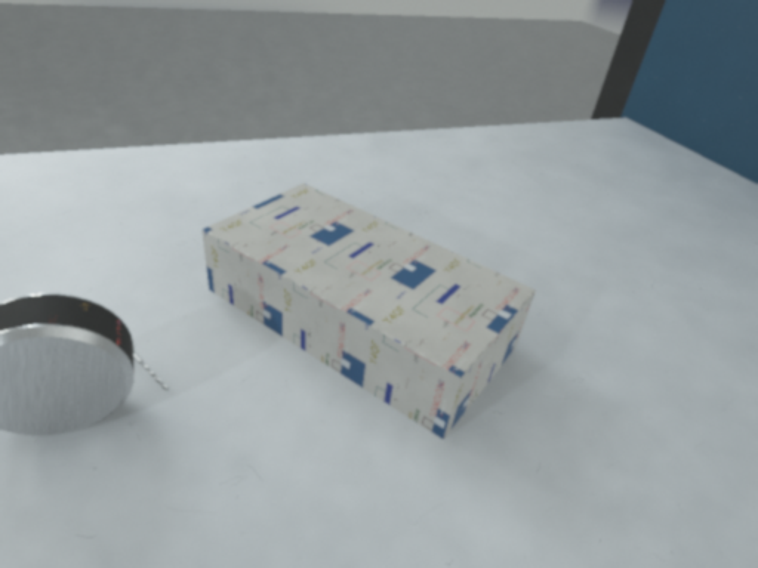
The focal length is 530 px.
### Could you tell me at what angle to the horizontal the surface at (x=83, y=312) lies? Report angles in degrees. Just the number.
34

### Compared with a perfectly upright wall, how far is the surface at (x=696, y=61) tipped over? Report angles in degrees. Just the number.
0

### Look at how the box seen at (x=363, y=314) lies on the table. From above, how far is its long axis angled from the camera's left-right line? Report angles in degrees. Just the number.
36

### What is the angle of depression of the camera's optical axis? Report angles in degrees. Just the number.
37

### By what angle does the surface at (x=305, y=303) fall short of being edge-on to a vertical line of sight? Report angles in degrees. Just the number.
0

